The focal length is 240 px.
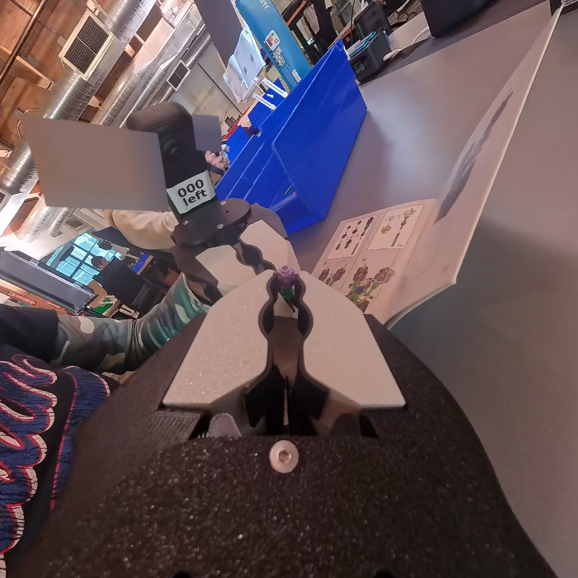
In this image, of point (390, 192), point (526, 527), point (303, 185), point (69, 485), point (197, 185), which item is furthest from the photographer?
point (303, 185)

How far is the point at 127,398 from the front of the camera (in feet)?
0.21

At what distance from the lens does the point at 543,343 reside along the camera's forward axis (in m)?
0.10

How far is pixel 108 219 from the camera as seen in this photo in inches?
38.24

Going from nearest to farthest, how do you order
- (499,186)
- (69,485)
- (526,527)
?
(69,485) < (526,527) < (499,186)

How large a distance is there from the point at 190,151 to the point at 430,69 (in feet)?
1.16

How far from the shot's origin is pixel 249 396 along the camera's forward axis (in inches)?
2.69

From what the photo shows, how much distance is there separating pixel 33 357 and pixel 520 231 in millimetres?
445

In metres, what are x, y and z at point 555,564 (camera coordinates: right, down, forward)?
(0.078, 0.081, 0.071)

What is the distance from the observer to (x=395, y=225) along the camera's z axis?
194mm

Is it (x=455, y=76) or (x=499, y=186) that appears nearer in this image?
(x=499, y=186)

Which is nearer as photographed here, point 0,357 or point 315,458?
point 315,458

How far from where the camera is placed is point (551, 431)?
8.6cm

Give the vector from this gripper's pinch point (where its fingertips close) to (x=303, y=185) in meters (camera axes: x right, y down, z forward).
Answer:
(0.017, -0.103, 0.117)

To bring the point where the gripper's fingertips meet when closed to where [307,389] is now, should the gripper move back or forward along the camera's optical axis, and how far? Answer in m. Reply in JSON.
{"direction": "back", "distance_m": 0.073}

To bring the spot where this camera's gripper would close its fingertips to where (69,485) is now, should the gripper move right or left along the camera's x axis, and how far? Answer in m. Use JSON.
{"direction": "left", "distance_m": 0.043}

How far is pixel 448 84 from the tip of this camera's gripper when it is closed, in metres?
0.31

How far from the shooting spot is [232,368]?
0.07 meters

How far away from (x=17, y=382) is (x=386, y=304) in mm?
335

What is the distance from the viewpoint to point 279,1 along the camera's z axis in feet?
12.33

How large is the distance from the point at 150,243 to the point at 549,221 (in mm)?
1081

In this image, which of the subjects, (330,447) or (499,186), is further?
(499,186)

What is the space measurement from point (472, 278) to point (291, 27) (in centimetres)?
447.0

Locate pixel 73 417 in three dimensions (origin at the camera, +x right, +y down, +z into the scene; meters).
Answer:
(-0.201, 0.120, 0.226)

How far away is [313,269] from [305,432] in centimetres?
14.9

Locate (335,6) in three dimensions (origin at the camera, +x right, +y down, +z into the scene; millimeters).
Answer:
(817, -4937, 4233)

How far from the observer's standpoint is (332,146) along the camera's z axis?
0.32 m
